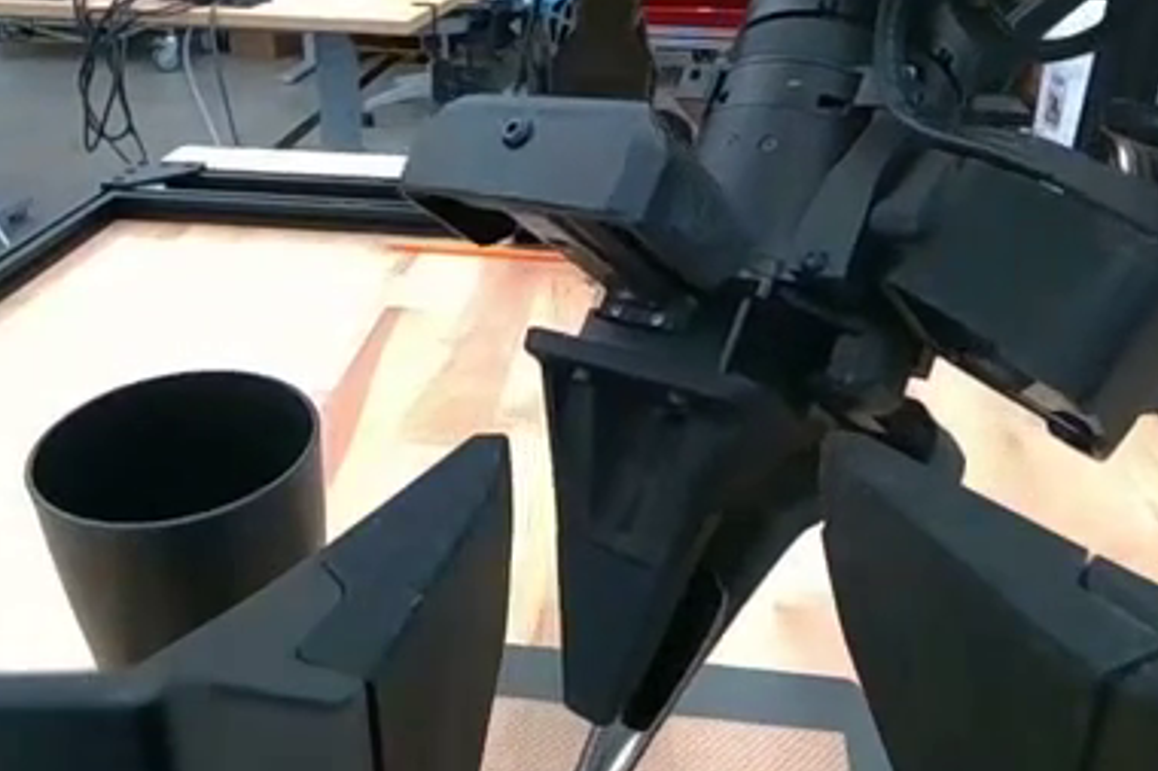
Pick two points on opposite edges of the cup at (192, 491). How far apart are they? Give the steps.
Real span ≈ 7.6 cm
Endpoints: (52, 561), (319, 428)
Span in pixels = √((319 − 52)² + (561 − 428)²) = 298 px
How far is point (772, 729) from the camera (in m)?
0.349
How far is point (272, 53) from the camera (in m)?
3.860
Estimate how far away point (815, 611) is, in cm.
40.4
